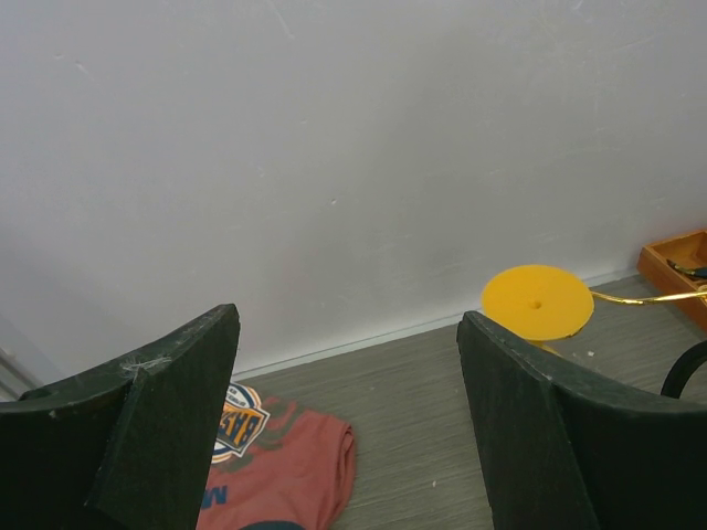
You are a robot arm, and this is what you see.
The distance from the camera to the spot at pixel (640,84) is 48 cm.
The spot at pixel (640,84) and the spot at pixel (461,230) sit about 25 cm from each other.
The distance of the spot at pixel (451,163) from the spot at pixel (584,220) is about 23 cm.
